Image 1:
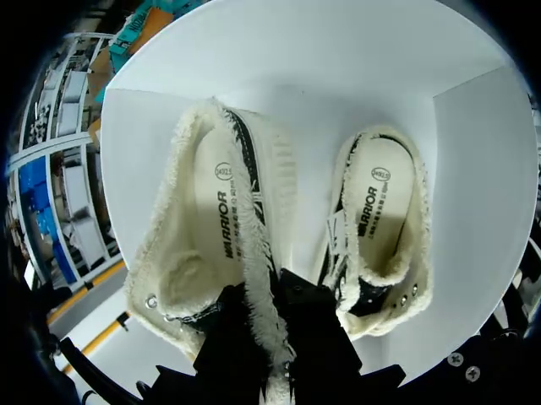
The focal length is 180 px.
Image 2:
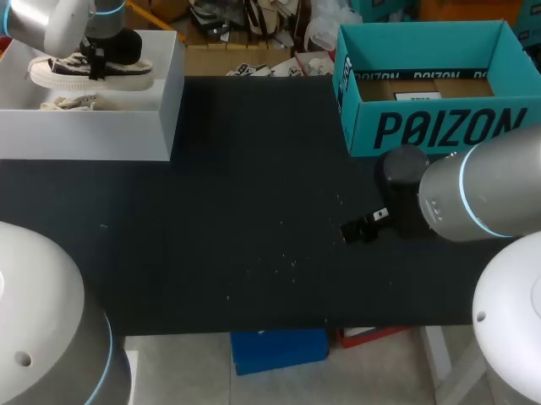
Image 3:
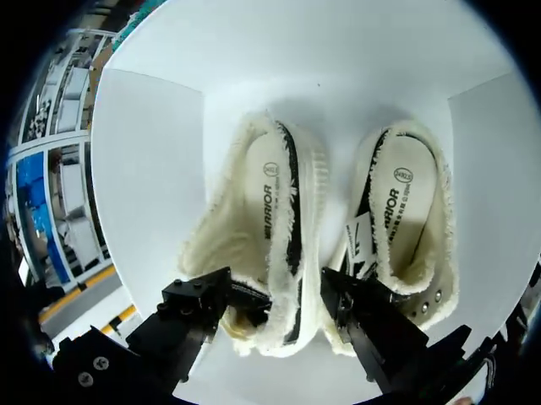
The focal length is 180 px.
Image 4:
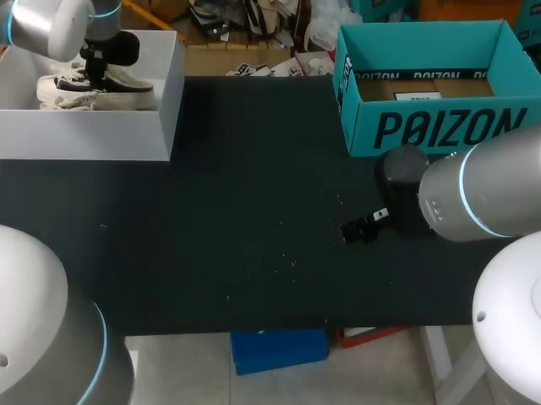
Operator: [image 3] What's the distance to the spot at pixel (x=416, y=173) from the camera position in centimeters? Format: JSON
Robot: {"answer_cm": 11.1}
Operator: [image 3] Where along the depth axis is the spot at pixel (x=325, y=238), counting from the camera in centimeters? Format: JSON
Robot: {"answer_cm": 18.1}
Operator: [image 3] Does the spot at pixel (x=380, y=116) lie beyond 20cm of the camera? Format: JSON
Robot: {"answer": false}
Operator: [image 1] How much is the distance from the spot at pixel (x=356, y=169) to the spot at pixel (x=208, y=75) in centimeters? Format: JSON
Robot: {"answer_cm": 22.3}
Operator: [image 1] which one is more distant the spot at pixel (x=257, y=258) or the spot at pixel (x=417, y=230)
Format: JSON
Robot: {"answer": "spot at pixel (x=417, y=230)"}
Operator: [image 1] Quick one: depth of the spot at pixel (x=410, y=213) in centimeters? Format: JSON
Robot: {"answer_cm": 13.1}
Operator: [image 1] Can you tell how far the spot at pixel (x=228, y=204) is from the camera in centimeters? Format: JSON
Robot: {"answer_cm": 11.3}
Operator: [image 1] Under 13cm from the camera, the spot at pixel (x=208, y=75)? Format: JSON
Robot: {"answer": false}
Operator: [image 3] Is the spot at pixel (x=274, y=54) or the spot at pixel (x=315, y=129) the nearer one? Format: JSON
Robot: {"answer": "spot at pixel (x=274, y=54)"}
